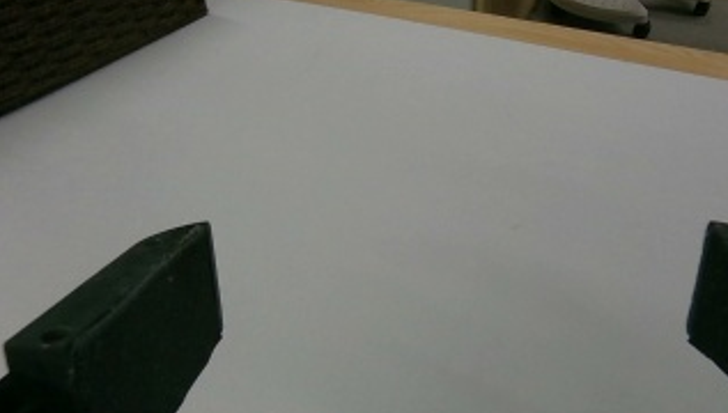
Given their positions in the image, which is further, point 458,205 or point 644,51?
point 644,51

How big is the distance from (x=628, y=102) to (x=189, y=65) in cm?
36.8

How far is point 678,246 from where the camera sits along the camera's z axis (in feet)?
0.804

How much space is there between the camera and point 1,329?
258 mm

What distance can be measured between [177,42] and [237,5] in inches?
3.81

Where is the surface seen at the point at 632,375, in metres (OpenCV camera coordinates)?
(0.112, 0.071, 0.198)

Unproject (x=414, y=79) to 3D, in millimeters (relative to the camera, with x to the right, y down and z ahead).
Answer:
(41, -102, 400)

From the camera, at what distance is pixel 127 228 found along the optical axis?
30.4 centimetres

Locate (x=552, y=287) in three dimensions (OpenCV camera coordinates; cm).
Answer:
(9.2, 4.0, 23.7)

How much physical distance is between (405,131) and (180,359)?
0.281 metres

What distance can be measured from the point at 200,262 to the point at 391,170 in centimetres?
23.4

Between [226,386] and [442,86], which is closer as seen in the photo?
[226,386]

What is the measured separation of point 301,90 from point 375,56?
79 millimetres

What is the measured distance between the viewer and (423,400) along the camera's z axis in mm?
203

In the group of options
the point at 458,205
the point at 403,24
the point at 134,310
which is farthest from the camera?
the point at 403,24

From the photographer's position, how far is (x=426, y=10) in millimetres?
543

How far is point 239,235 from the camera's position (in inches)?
11.39

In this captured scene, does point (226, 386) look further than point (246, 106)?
No

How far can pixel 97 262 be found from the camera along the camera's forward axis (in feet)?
0.936

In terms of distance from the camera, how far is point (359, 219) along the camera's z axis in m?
0.288

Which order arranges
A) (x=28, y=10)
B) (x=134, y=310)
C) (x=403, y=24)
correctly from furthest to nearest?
(x=403, y=24), (x=28, y=10), (x=134, y=310)

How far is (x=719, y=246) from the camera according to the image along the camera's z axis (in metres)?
0.075

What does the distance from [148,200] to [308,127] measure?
0.116 meters
